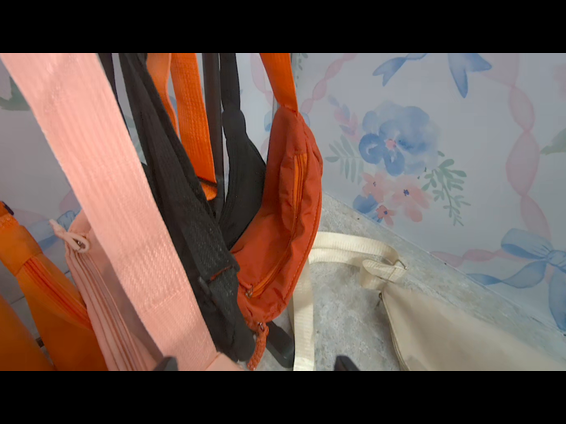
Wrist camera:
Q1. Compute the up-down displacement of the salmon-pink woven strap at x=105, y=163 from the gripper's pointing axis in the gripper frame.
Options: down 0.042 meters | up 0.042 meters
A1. up 0.042 meters

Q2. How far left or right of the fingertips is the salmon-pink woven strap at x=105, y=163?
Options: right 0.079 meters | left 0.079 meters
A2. left 0.079 meters

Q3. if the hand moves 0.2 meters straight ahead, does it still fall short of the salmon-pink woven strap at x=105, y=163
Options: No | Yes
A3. No

